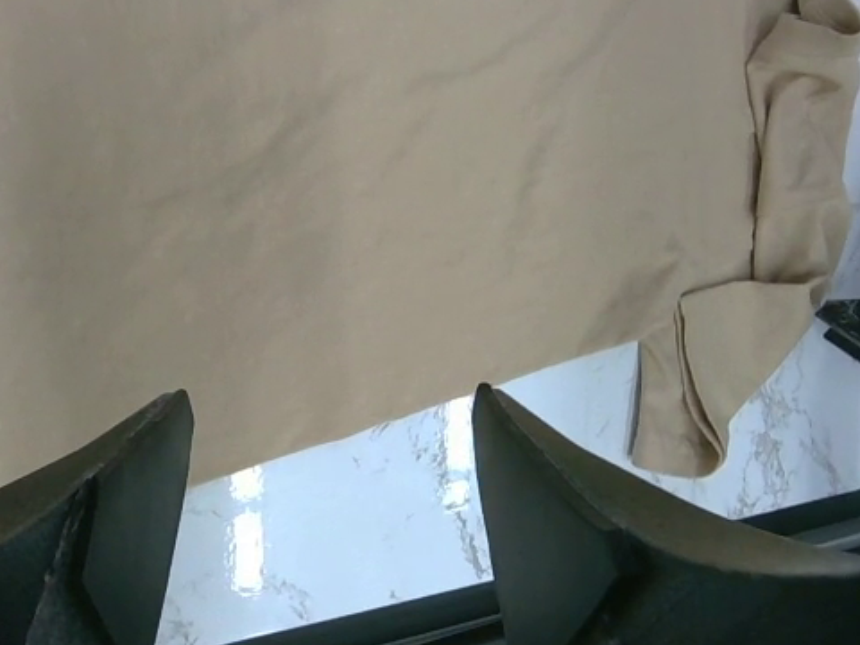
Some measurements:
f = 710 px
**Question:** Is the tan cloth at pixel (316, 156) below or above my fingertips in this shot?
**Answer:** above

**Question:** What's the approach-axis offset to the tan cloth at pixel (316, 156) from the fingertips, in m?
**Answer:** 0.175

